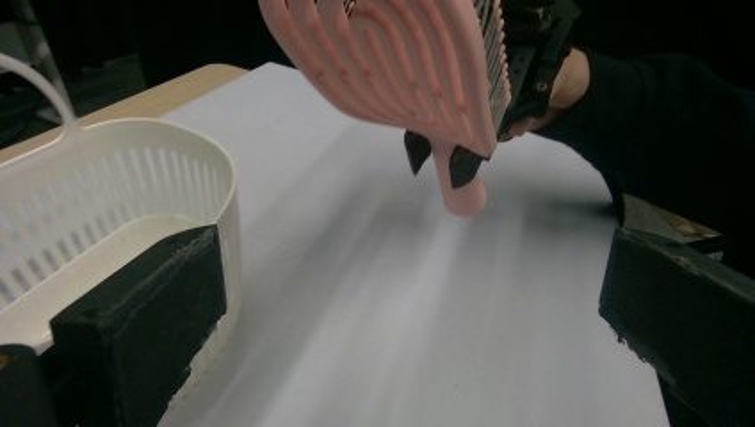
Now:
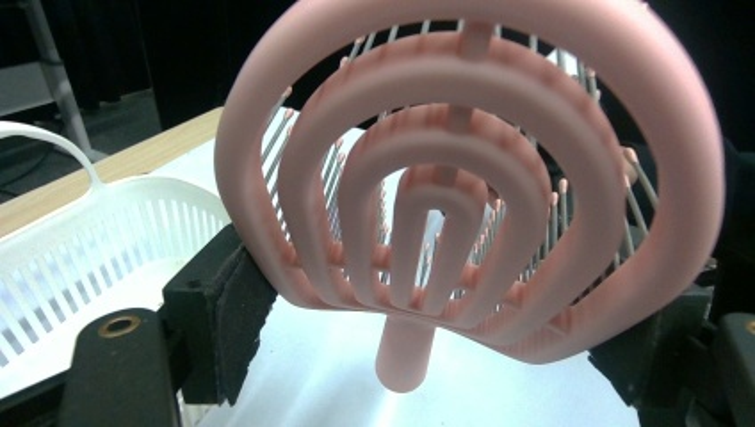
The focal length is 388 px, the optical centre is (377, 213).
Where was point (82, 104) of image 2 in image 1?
[63, 69]
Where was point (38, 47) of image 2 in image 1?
[12, 5]
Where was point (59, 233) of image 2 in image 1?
[30, 180]
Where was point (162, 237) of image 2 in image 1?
[150, 191]
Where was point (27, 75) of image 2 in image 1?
[4, 35]
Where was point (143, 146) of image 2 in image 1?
[128, 103]
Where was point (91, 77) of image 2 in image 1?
[71, 40]
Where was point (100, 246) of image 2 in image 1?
[80, 197]
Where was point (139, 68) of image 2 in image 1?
[123, 31]
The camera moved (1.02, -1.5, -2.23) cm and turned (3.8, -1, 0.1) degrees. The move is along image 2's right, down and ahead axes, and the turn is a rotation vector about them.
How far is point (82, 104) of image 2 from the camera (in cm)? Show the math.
Match in image 1: (63, 69)
Lens distortion: small
Without the rotation = (63, 69) rotated by (-3.8, 1, -0.1) degrees = (80, 100)
Shift in y = 100 - 104 = -4 px, too small to triangulate
Depth by eye ≈ 194.8 cm
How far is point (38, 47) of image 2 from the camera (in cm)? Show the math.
Match in image 1: (12, 5)
Lens distortion: small
Without the rotation = (12, 5) rotated by (-3.8, 1, -0.1) degrees = (36, 41)
Shift in y = 41 - 47 = -6 px, too small to triangulate
Depth by eye ≈ 140.5 cm
